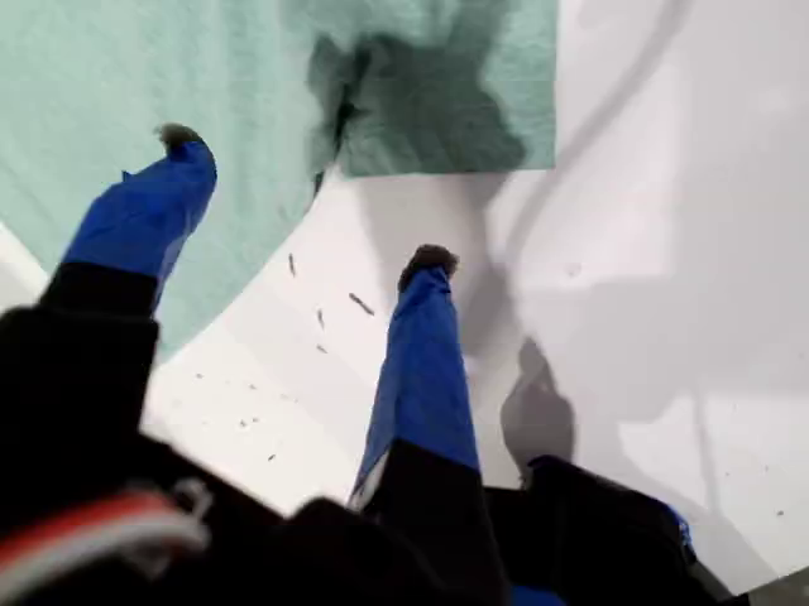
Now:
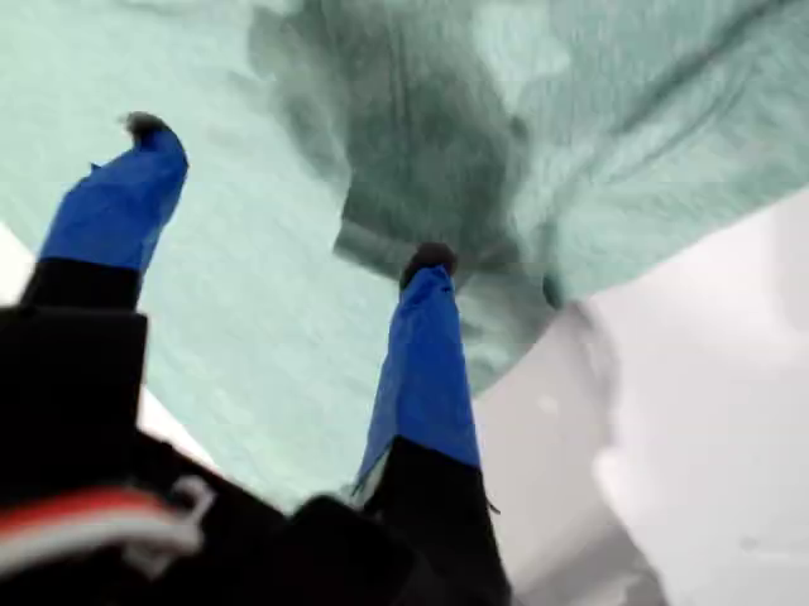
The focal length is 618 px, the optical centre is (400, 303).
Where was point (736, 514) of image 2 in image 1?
[571, 242]
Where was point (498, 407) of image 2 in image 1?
[354, 205]
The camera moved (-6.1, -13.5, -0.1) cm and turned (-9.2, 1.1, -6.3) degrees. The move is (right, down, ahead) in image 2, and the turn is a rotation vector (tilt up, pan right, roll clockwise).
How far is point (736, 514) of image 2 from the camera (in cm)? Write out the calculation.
In image 1: (571, 242)
Lens distortion: small
Corrected for the turn = (571, 242) rotated by (9.2, -1.1, 6.3) degrees = (574, 159)
Disparity in y = 159 − 514 = -355 px
Pixels from centre = 159 − 303 = -144 px
Depth = (focal length × move down − pixels from centre × move ahead) / disparity = (618 × (-13.5) − (-144) × (-0.1)) / (-355) = (-8343 − 14.4) / (-355) = -8357.4 / (-355) = 23.5 cm
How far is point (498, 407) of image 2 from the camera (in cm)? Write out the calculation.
In image 1: (354, 205)
Lens distortion: small
Corrected for the turn = (354, 205) rotated by (9.2, -1.1, 6.3) degrees = (357, 94)
Disparity in y = 94 − 407 = -313 px
Pixels from centre = 94 − 303 = -209 px
Depth = (focal length × move down − pixels from centre × move ahead) / disparity = (618 × (-13.5) − (-209) × (-0.1)) / (-313) = (-8343 − 20.9) / (-313) = -8363.9 / (-313) = 26.7 cm
